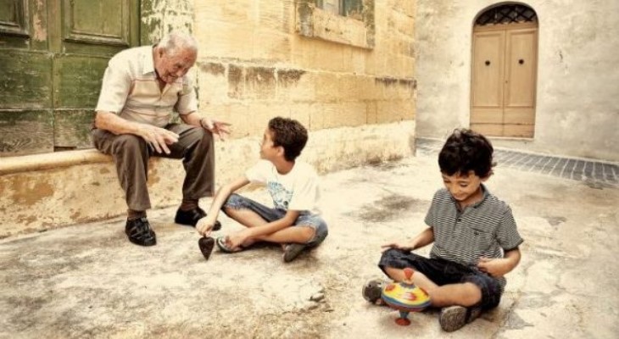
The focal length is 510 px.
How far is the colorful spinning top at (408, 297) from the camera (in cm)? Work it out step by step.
Opposite edges: (386, 284), (410, 323)
Actual size ≈ 16.4 cm
Size in pixels = √((410 − 386)² + (323 − 284)²) = 46 px
Distance = focal length × actual size ÷ size in pixels = 510 × 16.4 ÷ 46 = 181.8 cm
